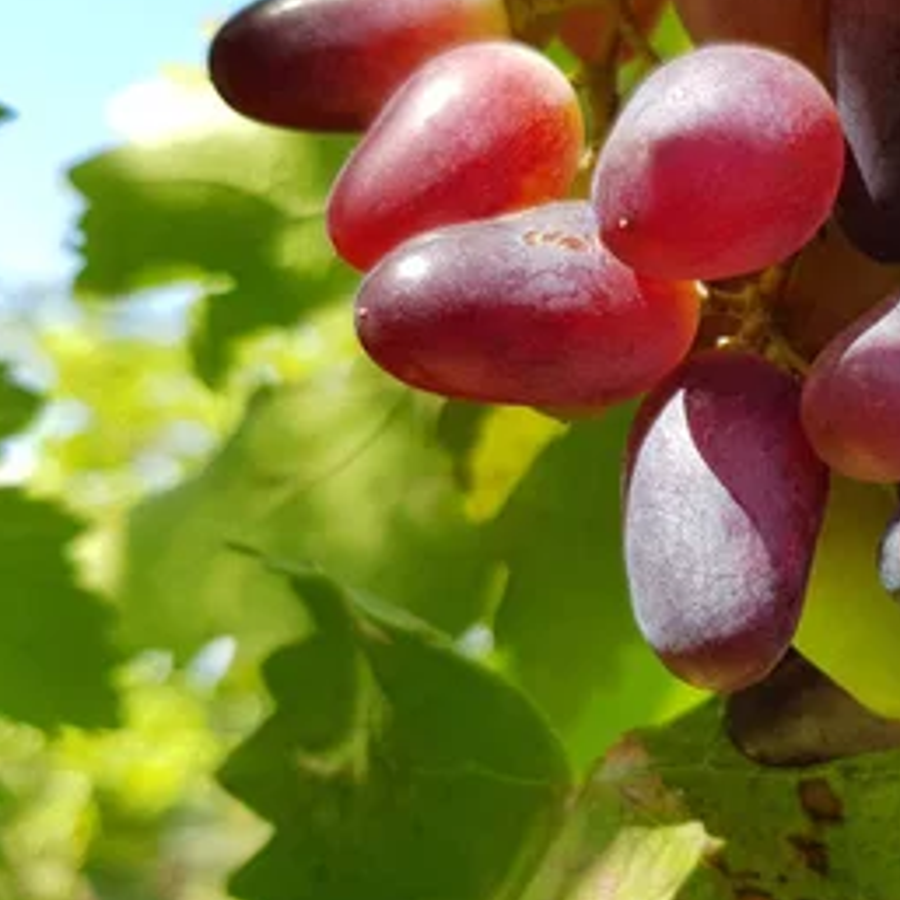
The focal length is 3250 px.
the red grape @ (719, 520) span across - 16 mm.
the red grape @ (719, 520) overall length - 28 mm.
